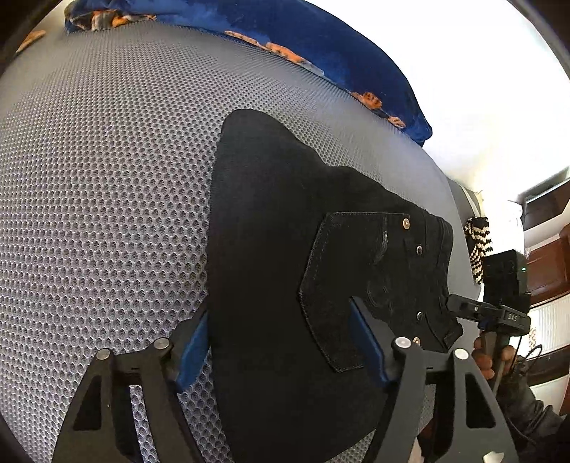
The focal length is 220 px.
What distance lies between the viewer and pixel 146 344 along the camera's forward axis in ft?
0.301

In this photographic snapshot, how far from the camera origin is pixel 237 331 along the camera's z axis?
107 millimetres

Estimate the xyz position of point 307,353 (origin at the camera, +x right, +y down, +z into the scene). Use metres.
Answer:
(0.015, 0.070, 0.124)

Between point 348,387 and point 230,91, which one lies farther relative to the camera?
point 230,91

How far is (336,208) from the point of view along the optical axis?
164mm

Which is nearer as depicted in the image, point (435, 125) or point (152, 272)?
point (152, 272)

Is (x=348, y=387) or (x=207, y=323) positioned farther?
(x=348, y=387)

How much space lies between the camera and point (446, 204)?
461 millimetres

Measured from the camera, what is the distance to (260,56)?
9.36 inches

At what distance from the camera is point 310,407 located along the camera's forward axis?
0.112 m

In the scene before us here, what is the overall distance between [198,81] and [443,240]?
319mm

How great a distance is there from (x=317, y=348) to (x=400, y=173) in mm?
320

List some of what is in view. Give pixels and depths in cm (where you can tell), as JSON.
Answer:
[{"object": "blue blanket", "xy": [356, 64], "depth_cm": 26.9}, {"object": "black-and-white striped cloth", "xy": [477, 245]}, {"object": "grey mesh mattress", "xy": [107, 178]}]

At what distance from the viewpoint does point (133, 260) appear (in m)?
0.103

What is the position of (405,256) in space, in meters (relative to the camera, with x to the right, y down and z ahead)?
(0.119, 0.015, 0.190)

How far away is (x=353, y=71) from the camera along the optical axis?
0.279 m

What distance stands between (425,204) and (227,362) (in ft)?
1.343

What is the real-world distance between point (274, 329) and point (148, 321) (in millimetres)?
71
